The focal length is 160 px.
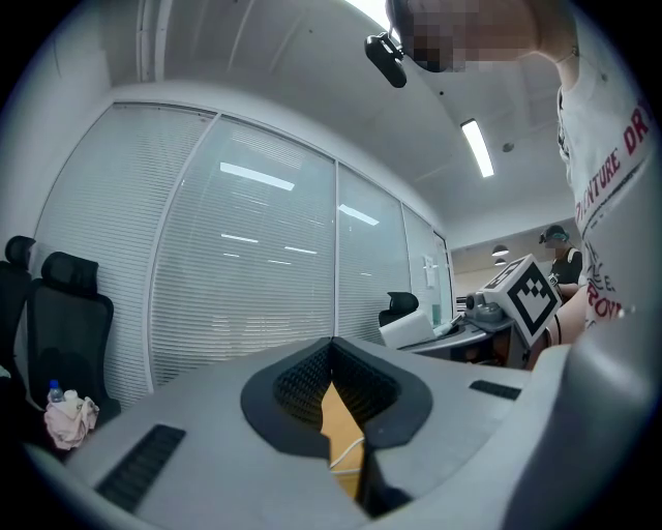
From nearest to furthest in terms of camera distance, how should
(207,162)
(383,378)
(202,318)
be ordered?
1. (383,378)
2. (202,318)
3. (207,162)

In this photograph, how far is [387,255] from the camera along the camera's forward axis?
60.51 inches

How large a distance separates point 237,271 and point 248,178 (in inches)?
23.76

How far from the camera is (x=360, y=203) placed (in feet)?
4.729

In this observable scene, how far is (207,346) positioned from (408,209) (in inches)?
101.73

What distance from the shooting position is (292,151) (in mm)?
1098

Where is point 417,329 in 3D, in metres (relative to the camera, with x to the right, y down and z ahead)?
(0.097, 0.074, 0.152)

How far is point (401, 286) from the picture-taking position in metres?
1.601

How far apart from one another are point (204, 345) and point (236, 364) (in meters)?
0.863

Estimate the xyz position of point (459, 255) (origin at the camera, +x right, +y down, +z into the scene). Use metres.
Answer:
(3.457, -0.204, 3.458)

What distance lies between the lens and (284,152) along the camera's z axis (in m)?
1.057

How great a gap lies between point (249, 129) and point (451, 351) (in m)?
1.555

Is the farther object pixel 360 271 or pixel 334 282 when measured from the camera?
pixel 360 271

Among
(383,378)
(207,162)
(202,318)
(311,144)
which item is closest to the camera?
(383,378)

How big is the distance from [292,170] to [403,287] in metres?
1.579

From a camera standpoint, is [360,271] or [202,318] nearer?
[202,318]

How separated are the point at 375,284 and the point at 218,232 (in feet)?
4.078

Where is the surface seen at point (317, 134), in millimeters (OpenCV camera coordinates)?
(-132, -1301, 1307)

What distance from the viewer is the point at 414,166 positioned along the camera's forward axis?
8.471 ft

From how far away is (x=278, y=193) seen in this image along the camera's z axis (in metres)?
0.978

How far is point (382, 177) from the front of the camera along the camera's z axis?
1.844 m

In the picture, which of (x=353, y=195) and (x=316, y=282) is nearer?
(x=316, y=282)

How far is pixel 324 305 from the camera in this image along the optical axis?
1024 mm
